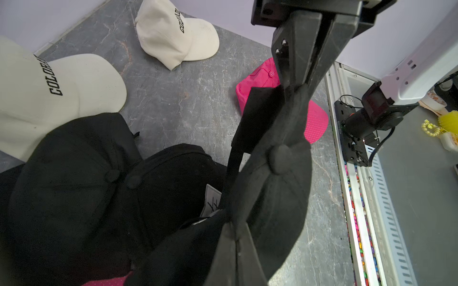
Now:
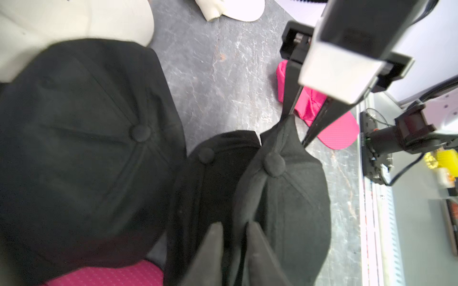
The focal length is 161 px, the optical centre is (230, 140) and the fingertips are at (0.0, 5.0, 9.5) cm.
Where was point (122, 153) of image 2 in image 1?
[99, 193]
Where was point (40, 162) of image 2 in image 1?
[42, 209]
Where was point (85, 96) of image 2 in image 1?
[70, 161]
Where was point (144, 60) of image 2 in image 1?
[110, 124]
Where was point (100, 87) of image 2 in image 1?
[81, 151]
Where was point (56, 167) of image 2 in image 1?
[52, 211]
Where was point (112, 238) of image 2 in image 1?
[93, 251]
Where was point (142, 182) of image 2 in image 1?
[114, 210]
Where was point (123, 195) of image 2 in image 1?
[99, 221]
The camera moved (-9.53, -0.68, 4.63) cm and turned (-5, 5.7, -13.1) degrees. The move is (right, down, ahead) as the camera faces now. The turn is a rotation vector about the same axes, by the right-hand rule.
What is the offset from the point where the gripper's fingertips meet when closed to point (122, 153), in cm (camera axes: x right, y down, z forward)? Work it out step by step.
In image 1: (99, 193)
Lens distortion: small
Corrected for the turn = (99, 193) rotated by (5, -5.7, 13.1) degrees = (65, 147)
Disparity in x = 65 - 122 = -57 px
Pixels from centre = 65 - 230 = -165 px
Depth = (focal length * move right - pixels from centre * move ahead) / disparity = (161 * (-9.53) - (-165) * 4.63) / (-57) = (-1534.33 - (-763.95)) / (-57) = -770.38 / (-57) = 13.5 cm
Right of the camera = (x - centre x) * depth / focal length = (122 - 230) * 13.5 / 161 = -9.1 cm
Down from the camera = (y - centre y) * depth / focal length = (153 - 140) * 13.5 / 161 = 1.1 cm
From the fingertips = (right, down, depth) - fingertips = (-9.1, 1.1, 13.5) - (0.0, 5.0, 9.5) = (-9.1, -3.9, 4.0) cm
Between the fingers? no
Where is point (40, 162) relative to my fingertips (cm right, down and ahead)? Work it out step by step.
In image 1: (42, 209)
Lens distortion: small
Corrected for the turn = (42, 209) rotated by (5, -5.7, 13.1) degrees = (-7, 151)
Disparity in x = -7 - 40 = -47 px
Pixels from centre = -7 - 230 = -237 px
Depth = (focal length * move right - pixels from centre * move ahead) / disparity = (161 * (-9.53) - (-237) * 4.63) / (-47) = (-1534.33 - (-1097.31)) / (-47) = -437.02 / (-47) = 9.3 cm
Right of the camera ~ -11.0 cm
Down from the camera ~ 1.1 cm
From the fingertips = (right, down, depth) - fingertips = (-11.0, 1.1, 9.3) - (0.0, 5.0, 9.5) = (-11.0, -3.9, -0.2) cm
Between the fingers? no
